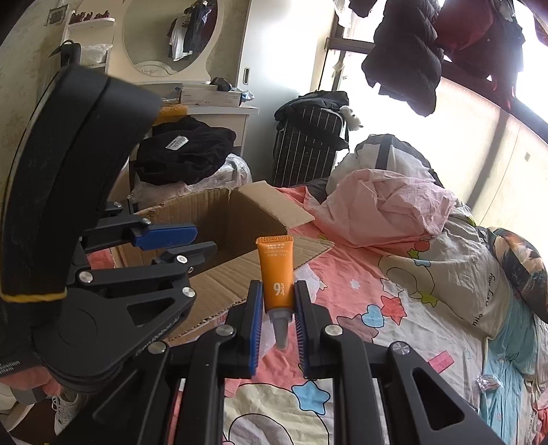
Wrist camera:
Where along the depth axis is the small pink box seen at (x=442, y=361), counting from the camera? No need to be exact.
Approximately 10 in
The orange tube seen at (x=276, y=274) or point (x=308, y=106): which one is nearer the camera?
The orange tube seen at (x=276, y=274)
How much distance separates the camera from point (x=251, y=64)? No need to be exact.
Approximately 35 in
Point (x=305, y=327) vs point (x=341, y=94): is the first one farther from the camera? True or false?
False
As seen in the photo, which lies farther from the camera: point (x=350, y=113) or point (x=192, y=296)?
Point (x=350, y=113)
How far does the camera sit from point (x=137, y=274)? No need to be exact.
Approximately 4 in
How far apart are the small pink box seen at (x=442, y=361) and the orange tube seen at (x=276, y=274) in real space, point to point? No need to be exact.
Approximately 16 in
